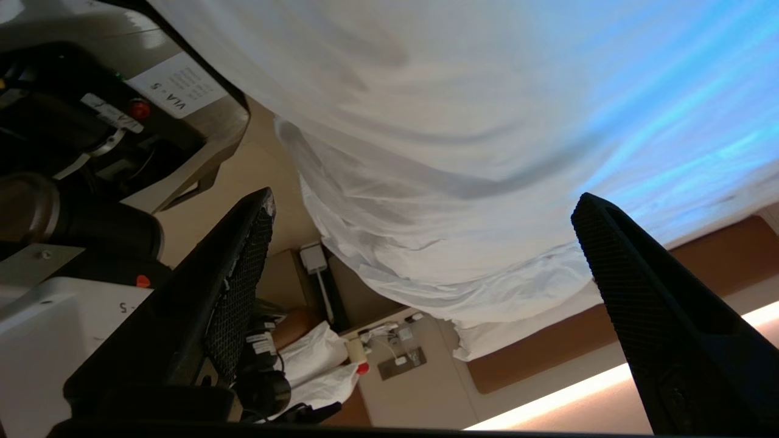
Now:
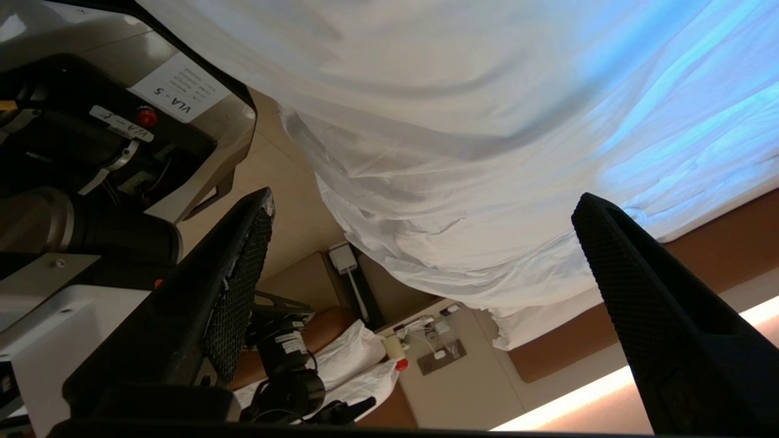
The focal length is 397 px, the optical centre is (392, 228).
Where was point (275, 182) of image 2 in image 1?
[255, 178]
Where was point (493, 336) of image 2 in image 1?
[454, 347]
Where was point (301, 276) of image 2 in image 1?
[270, 273]
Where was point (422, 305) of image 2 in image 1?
[388, 311]
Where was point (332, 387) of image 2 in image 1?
[292, 386]
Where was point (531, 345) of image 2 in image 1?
[489, 358]
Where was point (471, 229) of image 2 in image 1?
[449, 248]
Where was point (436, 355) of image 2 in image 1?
[396, 361]
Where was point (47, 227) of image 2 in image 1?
[31, 215]
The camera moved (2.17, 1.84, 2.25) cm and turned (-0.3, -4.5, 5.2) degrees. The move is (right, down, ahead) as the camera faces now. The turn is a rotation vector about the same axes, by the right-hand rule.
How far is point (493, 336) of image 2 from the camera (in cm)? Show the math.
Same point in image 1: (454, 347)
Lens distortion: small
Without the rotation = (454, 347) rotated by (0.3, 4.5, -5.2) degrees = (497, 339)
Shift in x = 497 - 493 = 4 px, too small to triangulate
Depth: about 181.2 cm
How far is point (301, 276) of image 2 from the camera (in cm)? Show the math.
Same point in image 1: (270, 273)
Lens distortion: small
Without the rotation = (270, 273) rotated by (0.3, 4.5, -5.2) degrees = (308, 279)
Shift in x = 308 - 301 = 7 px, too small to triangulate
Depth: about 180.2 cm
